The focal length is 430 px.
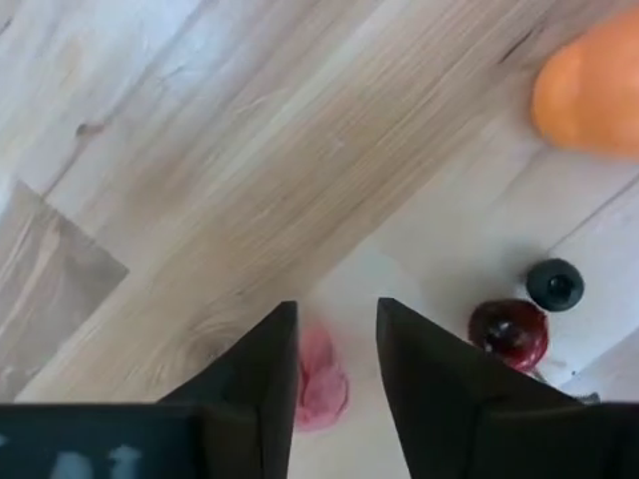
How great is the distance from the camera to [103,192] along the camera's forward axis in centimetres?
12.5

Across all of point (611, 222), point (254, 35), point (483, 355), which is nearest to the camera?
point (483, 355)

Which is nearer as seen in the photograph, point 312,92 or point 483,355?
point 483,355

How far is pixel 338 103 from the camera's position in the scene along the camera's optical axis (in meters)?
0.123

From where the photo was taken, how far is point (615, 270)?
144 millimetres

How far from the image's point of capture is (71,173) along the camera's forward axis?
12.2cm

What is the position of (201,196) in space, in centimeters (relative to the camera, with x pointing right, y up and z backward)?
(-3.5, 1.3, -12.7)

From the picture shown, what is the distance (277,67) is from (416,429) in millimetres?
96

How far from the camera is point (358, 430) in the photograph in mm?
155

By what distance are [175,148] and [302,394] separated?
0.090 metres

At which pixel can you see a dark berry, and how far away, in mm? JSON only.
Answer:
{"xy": [555, 282], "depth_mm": 132}

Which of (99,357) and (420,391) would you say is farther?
(99,357)

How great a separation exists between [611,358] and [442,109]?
10.6cm

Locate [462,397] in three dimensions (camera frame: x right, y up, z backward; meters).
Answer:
(0.020, -0.023, -0.063)

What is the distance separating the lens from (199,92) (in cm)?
11.9

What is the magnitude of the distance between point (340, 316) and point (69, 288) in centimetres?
8.7

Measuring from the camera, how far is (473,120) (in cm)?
12.7

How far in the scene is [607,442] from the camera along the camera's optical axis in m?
0.038
